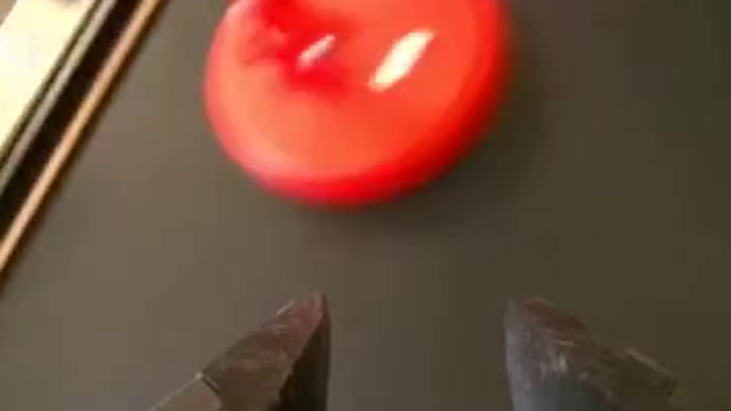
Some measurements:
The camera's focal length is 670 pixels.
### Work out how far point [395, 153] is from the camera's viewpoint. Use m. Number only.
0.299

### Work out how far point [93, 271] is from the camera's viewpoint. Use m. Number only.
0.353

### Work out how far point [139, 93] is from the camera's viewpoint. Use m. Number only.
0.385

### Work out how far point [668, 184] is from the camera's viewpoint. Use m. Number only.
0.285

